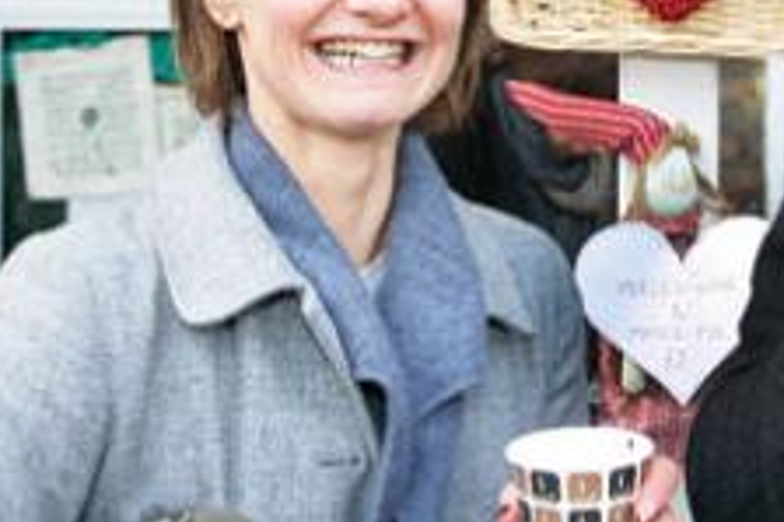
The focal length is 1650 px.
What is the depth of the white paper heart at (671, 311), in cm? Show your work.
Edges: (573, 276), (753, 276)
Real size ≈ 24.3 cm
Apparent size = 753 - 573 = 180 px
Distance from the camera = focal length · real size / apparent size = 1650 · 24.3 / 180 = 222.8 cm
